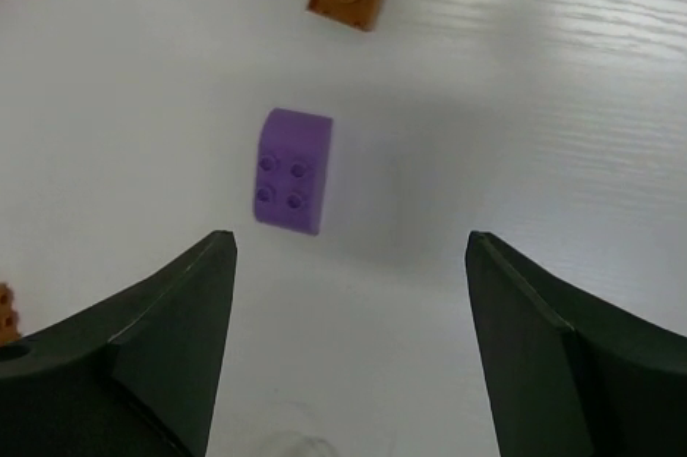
- the purple brick at [296, 138] span across: 3.4 cm
